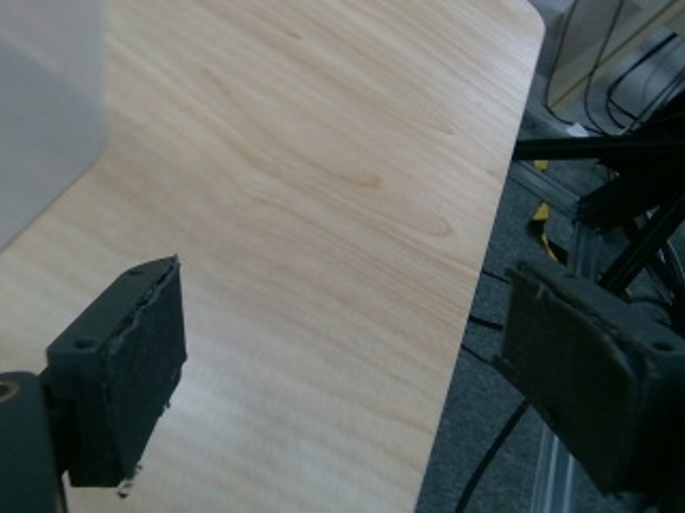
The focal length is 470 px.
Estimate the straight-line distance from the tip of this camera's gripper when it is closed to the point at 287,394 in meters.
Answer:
0.071

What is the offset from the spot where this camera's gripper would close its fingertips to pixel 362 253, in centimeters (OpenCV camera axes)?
(0.9, -0.8, 9.3)

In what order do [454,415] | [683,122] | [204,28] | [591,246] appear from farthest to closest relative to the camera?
[591,246] > [683,122] > [454,415] > [204,28]

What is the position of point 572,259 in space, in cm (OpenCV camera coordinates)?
(57.6, 0.8, 122.1)

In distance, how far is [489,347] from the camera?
41.34 inches

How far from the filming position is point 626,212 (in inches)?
48.24

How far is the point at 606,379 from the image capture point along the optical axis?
0.237 feet

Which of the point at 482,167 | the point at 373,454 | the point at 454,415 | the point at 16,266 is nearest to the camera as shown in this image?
the point at 16,266

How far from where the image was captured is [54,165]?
0.545ft

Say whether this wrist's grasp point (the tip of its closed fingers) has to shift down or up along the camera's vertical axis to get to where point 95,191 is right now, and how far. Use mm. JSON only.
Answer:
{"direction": "up", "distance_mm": 31}

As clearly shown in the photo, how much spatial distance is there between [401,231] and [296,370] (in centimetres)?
8.5

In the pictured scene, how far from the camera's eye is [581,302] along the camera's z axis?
0.080 m

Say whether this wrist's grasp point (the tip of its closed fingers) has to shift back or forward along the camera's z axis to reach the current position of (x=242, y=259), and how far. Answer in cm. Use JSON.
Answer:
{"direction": "forward", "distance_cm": 6.9}

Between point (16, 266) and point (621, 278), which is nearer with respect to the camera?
point (16, 266)

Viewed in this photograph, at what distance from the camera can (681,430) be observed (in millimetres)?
67

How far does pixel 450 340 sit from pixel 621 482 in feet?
0.439

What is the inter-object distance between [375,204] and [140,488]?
0.149 m

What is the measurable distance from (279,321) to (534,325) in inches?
4.18

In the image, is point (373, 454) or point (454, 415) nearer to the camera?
point (373, 454)

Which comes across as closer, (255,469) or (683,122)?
(255,469)

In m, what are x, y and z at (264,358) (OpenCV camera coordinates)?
(-0.029, 0.037, 0.169)

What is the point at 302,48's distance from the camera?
24.6 cm

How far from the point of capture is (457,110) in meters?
0.275

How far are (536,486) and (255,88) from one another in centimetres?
99.7

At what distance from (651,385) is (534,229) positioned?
1.271m

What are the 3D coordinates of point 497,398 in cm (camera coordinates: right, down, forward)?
(32.1, 29.7, 99.9)

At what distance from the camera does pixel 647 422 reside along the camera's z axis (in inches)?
2.67
